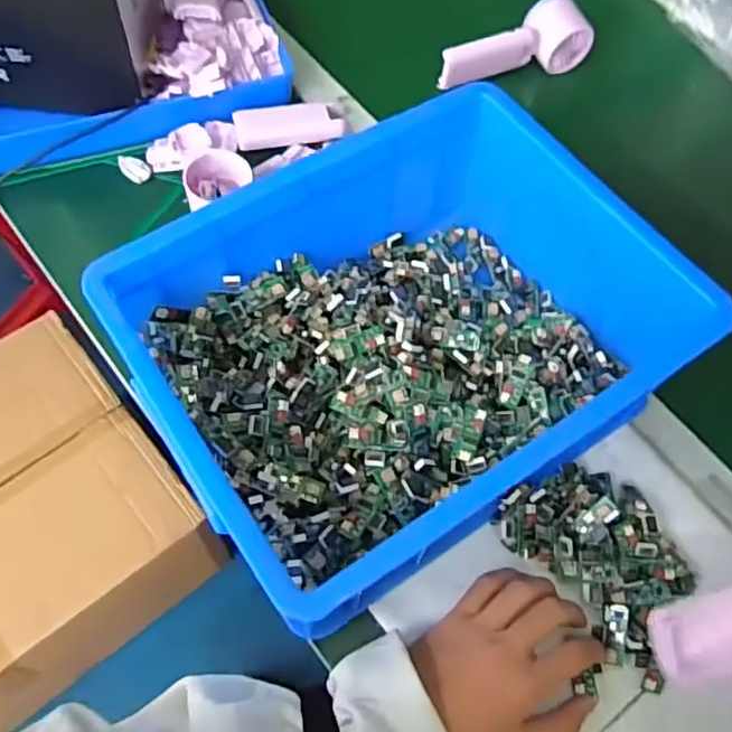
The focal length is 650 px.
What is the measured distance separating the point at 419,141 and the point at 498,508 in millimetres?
281

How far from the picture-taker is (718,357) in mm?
736

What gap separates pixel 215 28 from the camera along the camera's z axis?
619 mm

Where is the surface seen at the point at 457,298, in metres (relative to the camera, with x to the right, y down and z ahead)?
(0.074, -0.055, 0.541)

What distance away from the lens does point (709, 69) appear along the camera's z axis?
2.500ft

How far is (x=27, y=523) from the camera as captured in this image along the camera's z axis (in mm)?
833

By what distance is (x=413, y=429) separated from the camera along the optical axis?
437mm

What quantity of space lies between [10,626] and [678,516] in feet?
2.518

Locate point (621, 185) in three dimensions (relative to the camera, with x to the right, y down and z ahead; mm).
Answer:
(295, -207, 775)

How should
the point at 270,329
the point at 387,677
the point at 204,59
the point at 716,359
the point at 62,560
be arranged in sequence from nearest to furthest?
the point at 387,677 < the point at 270,329 < the point at 204,59 < the point at 716,359 < the point at 62,560

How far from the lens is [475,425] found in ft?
1.475

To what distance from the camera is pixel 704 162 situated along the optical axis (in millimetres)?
743

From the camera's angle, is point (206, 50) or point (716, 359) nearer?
point (206, 50)

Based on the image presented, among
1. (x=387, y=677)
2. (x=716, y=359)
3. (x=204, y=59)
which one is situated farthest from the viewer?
(x=716, y=359)

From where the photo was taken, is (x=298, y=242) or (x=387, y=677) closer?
(x=387, y=677)

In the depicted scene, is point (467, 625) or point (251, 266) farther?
point (251, 266)

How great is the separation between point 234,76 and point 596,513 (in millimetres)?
485

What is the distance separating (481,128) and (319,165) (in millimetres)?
140

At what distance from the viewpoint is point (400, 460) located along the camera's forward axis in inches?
16.96

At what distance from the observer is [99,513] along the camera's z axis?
855mm

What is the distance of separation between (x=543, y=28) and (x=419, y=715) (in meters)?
0.649

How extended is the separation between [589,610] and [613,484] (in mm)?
99

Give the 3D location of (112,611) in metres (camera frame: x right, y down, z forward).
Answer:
(-0.333, 0.323, 0.832)
